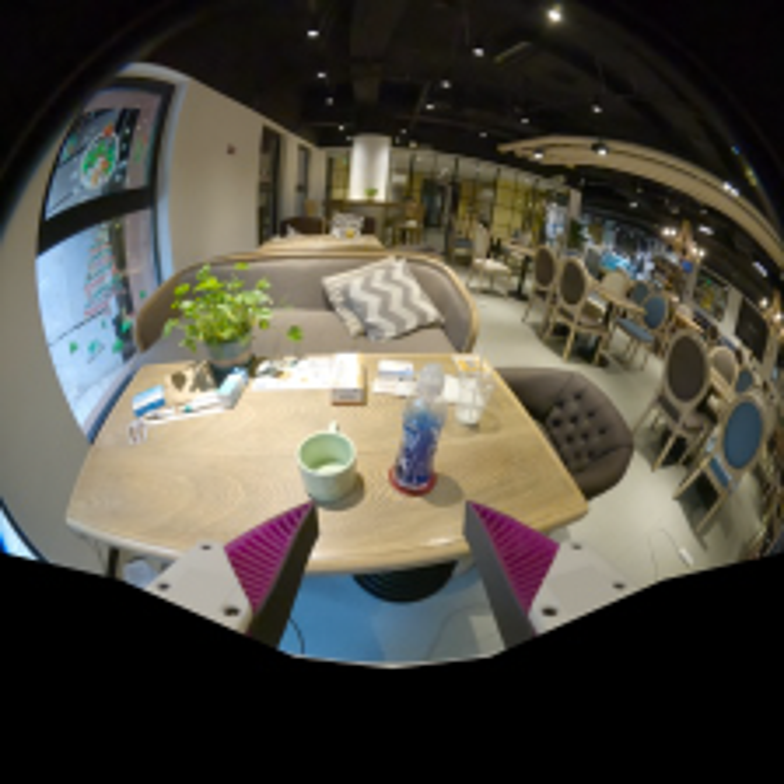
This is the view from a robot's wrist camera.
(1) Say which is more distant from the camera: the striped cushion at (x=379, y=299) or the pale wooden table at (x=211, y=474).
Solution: striped cushion
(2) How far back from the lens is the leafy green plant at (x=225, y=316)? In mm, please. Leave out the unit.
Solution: 653
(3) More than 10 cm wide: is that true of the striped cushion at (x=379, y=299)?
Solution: Yes.
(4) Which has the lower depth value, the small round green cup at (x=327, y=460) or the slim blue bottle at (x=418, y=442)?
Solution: slim blue bottle
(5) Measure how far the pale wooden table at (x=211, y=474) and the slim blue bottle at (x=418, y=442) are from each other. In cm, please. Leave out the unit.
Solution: 40.3
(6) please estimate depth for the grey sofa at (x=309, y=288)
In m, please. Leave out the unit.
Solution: 1.658
